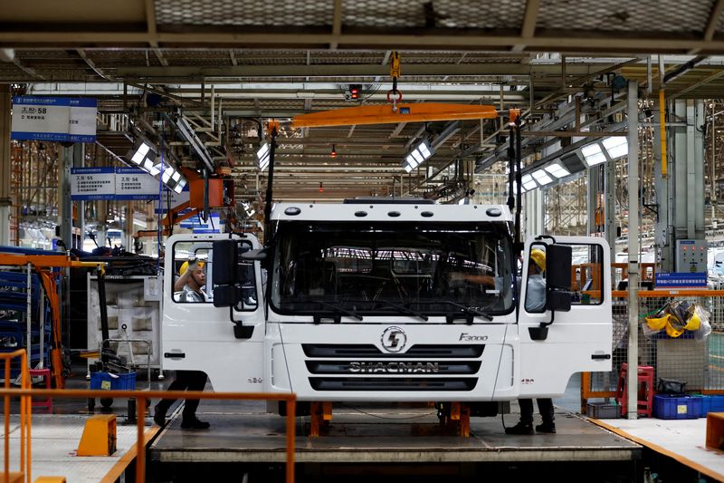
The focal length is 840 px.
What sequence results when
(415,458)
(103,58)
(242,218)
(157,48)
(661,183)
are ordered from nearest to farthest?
(157,48) → (415,458) → (103,58) → (661,183) → (242,218)

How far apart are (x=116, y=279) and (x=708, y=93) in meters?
10.8

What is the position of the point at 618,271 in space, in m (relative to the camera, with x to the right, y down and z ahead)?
(8.87, 1.03, 28.95)

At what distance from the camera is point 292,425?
623cm

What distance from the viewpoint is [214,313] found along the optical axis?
324 inches

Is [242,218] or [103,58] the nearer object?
[103,58]

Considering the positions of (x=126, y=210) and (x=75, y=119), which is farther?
(x=126, y=210)

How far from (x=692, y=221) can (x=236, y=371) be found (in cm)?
1125

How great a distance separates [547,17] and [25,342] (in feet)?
35.3

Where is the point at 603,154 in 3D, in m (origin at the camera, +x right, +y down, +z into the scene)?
(4.02, -1.45, 13.97)

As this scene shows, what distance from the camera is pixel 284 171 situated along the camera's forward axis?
23.0m

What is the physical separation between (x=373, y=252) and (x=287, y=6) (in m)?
3.22

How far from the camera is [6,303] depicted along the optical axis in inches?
507

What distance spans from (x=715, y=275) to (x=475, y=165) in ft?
52.2

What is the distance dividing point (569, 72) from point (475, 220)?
5.21m

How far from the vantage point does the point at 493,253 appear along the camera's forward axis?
8203 millimetres

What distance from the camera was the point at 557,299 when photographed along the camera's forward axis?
789 cm

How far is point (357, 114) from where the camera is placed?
9.05 m

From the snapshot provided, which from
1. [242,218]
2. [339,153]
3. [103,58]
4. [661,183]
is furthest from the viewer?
[242,218]

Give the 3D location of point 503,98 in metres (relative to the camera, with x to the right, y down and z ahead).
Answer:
(2.33, -2.36, 13.80)

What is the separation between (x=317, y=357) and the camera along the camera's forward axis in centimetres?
776

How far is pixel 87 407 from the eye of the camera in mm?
11438

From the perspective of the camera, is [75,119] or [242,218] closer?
[75,119]
